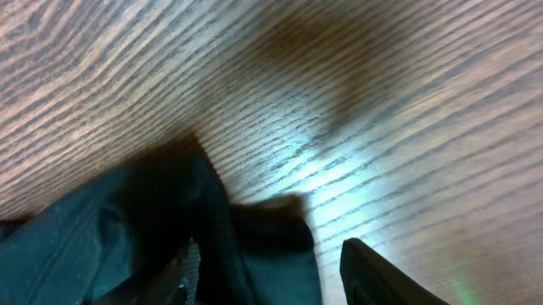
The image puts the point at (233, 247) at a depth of 12.7 cm.
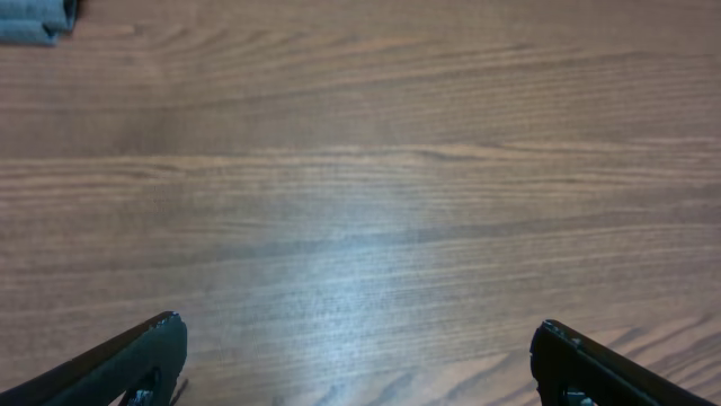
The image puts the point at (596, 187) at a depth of 32.1 cm.
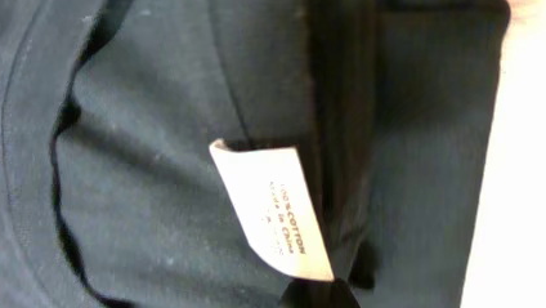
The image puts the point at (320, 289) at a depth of 8.4 cm.
